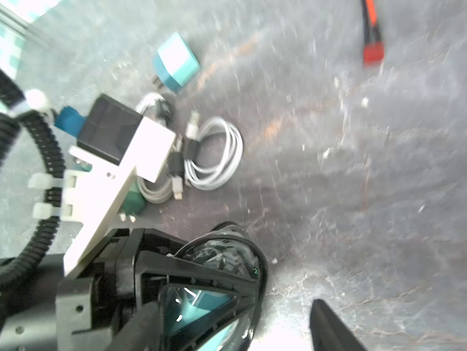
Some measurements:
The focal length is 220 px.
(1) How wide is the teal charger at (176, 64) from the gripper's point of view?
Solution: 0.05 m or so.
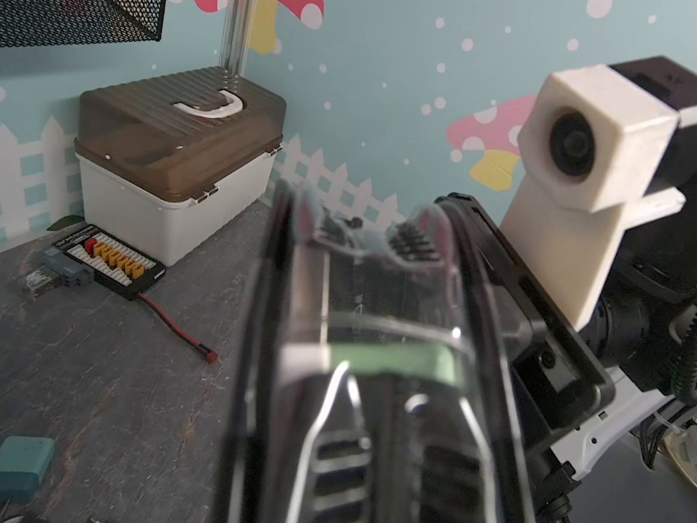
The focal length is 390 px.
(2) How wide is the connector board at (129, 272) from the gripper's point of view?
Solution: 0.07 m or so.
